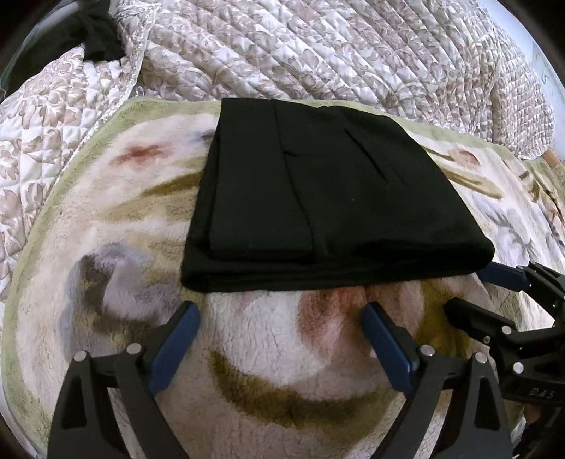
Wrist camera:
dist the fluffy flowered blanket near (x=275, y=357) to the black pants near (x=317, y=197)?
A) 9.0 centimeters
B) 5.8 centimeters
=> A
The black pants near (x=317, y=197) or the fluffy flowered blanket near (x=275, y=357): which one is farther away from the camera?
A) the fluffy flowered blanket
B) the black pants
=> B
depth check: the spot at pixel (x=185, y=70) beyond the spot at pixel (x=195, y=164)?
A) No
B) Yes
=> B
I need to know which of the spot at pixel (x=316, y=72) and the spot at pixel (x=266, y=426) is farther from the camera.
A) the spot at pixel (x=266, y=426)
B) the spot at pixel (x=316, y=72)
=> B
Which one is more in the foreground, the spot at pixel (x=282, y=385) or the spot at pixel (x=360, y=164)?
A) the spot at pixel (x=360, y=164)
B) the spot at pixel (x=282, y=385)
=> B
